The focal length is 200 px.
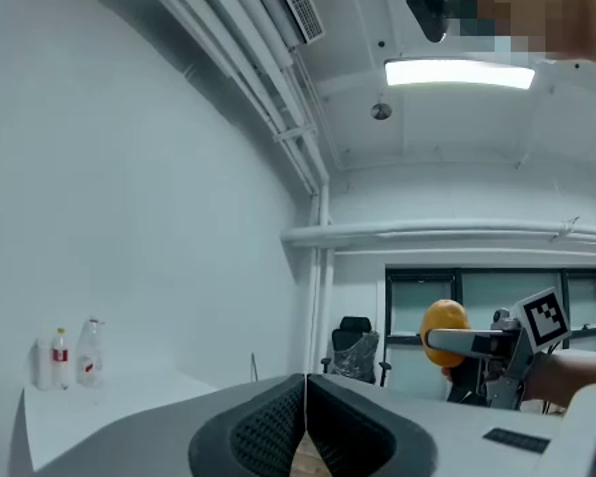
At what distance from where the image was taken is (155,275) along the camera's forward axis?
3.262ft

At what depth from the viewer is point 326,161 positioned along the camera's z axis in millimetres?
2910

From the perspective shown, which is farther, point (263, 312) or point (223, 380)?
point (263, 312)

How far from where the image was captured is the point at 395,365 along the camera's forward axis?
80.81 inches

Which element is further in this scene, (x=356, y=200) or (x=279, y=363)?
(x=356, y=200)

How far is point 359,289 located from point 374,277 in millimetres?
233

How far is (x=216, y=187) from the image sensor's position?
1530 mm

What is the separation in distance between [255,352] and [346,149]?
2832 mm

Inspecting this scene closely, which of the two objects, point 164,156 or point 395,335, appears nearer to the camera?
point 164,156

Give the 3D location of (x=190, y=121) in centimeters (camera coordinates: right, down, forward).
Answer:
(-76.7, -86.3, 130.2)

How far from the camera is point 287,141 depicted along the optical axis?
2.00 meters

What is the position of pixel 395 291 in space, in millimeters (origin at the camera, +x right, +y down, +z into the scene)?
(1295, 669, 2427)

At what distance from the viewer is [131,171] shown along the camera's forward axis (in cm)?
91.4

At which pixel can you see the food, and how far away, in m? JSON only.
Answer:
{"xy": [443, 313], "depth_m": 0.215}

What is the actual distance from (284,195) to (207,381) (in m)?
2.18

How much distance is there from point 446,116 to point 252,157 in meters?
2.31

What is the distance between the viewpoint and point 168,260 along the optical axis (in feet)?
3.57

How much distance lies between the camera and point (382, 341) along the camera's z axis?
6.579 feet
